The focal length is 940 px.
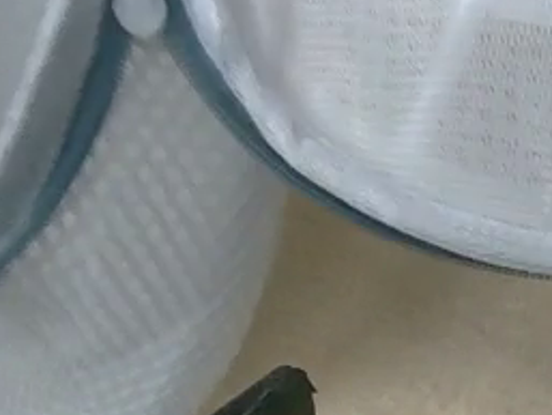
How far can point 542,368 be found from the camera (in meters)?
0.206

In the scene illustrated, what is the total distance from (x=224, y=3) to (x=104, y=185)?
4.8 cm

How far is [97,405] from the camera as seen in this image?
8.13 inches

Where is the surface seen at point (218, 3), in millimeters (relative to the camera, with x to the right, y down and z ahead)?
(-8, -31, 153)

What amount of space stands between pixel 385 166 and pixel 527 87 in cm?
2.5

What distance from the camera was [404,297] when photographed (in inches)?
8.97

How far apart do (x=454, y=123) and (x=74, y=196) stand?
7.7 cm

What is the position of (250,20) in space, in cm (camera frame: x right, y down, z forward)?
(-0.3, -2.9, 15.3)

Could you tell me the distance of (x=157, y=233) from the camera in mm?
189

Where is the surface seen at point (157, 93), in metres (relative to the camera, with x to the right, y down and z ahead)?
(-0.020, -0.020, 0.181)

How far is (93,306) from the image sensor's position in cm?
19.4

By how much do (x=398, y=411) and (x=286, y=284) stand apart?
0.147 ft

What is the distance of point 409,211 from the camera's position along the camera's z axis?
0.141 metres

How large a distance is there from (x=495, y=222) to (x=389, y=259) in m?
0.097

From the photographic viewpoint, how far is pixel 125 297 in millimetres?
194

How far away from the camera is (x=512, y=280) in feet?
0.698

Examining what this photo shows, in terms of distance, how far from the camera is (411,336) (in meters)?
0.226
